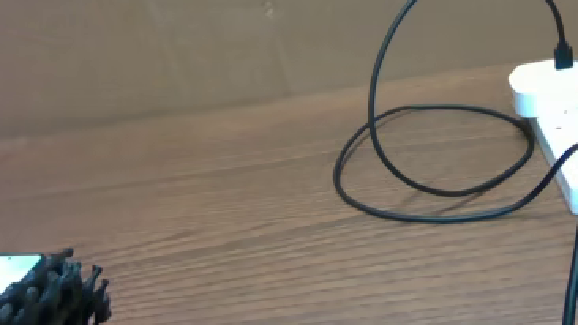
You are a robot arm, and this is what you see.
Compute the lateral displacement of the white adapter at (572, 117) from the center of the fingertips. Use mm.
177 mm to the right

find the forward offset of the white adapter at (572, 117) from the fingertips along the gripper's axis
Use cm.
30.9 cm

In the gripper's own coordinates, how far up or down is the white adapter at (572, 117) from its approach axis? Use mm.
114 mm down

